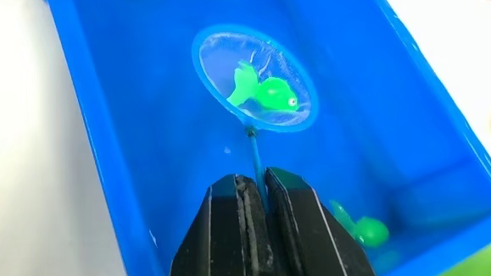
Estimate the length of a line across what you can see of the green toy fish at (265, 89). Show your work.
Physical span ≈ 3.4 cm
Edge pixels: (235, 82), (296, 98)
Span in the image = √((296 − 235)² + (98 − 82)²) = 63 px
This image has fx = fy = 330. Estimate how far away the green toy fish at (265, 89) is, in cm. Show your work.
Distance from the camera = focal length × physical span ÷ span in the image = 330 × 3.4 ÷ 63 = 17.8 cm
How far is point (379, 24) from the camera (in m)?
0.212
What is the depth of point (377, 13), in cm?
21.2
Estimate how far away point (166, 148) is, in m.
0.180
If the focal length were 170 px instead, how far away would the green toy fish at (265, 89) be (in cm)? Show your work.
Distance from the camera = focal length × physical span ÷ span in the image = 170 × 3.4 ÷ 63 = 9.2 cm
